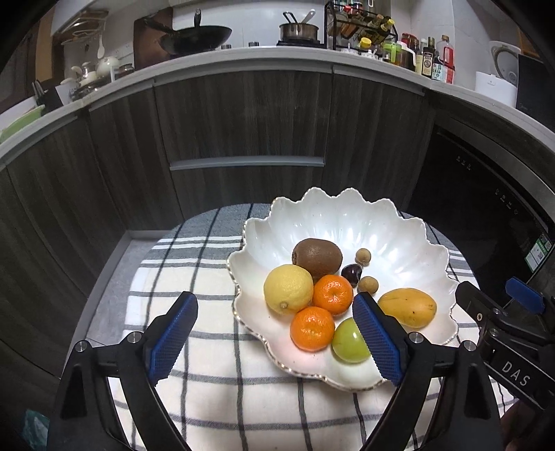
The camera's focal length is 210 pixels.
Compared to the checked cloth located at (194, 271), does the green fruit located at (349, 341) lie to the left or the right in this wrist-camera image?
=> right
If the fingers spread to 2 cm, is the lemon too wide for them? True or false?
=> true
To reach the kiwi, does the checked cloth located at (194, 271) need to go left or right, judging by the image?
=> right
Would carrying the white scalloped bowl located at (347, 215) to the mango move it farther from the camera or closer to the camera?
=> closer
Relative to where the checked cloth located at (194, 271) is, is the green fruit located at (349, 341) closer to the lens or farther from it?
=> closer
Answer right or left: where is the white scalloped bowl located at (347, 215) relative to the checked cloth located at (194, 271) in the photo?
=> right
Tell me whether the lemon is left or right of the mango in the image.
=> left
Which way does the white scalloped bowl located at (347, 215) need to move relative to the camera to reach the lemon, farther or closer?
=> closer
